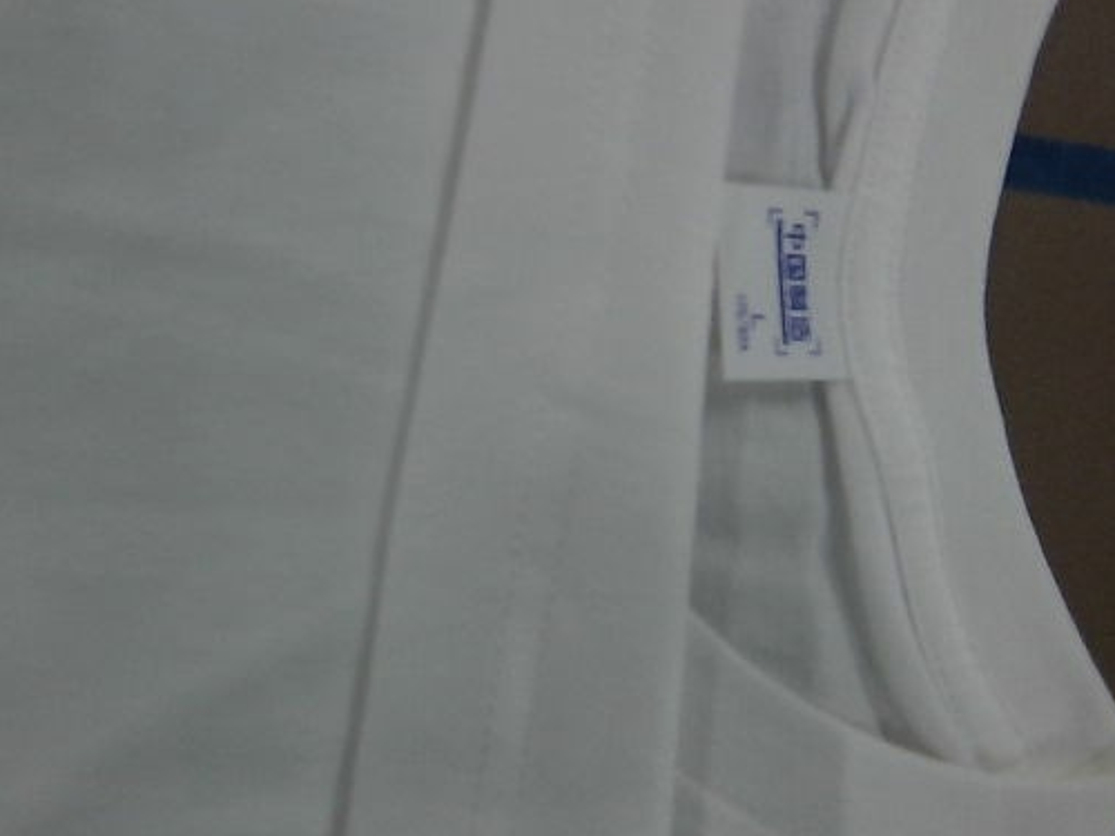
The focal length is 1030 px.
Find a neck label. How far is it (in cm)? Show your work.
Position in the image: (779, 295)
Edge pixels: (779, 188), (779, 382)
Size in the image = 382 - 188 = 194 px
True size ≈ 3.0 cm
Depth = focal length * true size / size in the image = 1030 * 3.0 / 194 = 15.9 cm
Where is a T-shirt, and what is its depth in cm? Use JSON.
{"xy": [157, 382], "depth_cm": 13.4}
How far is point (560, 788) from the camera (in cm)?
14.6
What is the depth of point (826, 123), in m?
0.164
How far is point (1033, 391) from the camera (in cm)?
17.4
